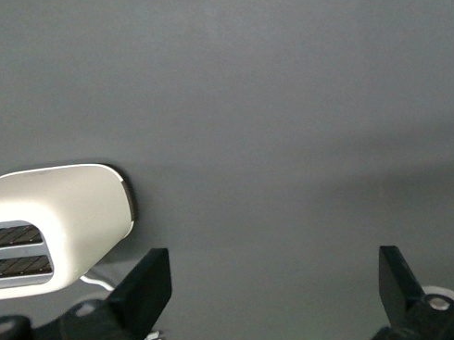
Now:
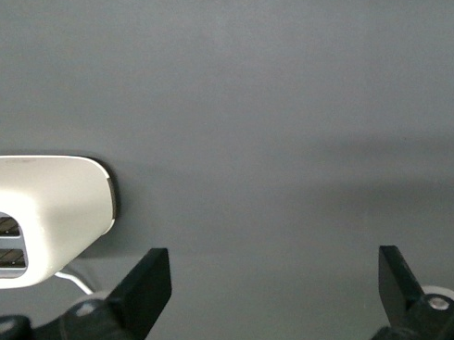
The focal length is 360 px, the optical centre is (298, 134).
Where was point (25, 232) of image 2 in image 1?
[47, 239]
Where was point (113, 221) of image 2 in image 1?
[132, 223]
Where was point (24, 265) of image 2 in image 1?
[51, 271]
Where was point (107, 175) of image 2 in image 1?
[121, 179]
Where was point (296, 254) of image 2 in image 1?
[315, 236]
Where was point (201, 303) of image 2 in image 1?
[228, 295]
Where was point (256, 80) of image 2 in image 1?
[253, 66]
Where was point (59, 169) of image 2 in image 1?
[74, 176]
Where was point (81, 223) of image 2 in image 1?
[100, 227]
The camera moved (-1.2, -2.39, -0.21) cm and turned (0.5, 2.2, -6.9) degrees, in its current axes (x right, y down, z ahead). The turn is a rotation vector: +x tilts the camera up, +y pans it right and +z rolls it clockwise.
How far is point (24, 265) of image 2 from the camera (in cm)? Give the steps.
In image 1: (51, 271)
Lens distortion: small
Corrected for the turn = (51, 271) rotated by (-0.5, -2.2, 6.9) degrees = (14, 246)
Parallax in y = 246 − 265 = -19 px
Pixels from centre = 246 − 134 = 112 px
Depth = (focal length × move down − pixels from centre × move ahead) ÷ parallax = (360 × (-2.39) − 112 × (-0.21)) ÷ (-19) = (-860.4 − (-23.52)) ÷ (-19) = -836.88 ÷ (-19) = 44.0 cm
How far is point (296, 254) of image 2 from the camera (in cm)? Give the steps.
In image 1: (315, 236)
Lens distortion: small
Corrected for the turn = (315, 236) rotated by (-0.5, -2.2, 6.9) degrees = (289, 240)
Parallax in y = 240 − 254 = -14 px
Pixels from centre = 240 − 134 = 106 px
Depth = (focal length × move down − pixels from centre × move ahead) ÷ parallax = (360 × (-2.39) − 106 × (-0.21)) ÷ (-14) = (-860.4 − (-22.26)) ÷ (-14) = -838.14 ÷ (-14) = 59.9 cm
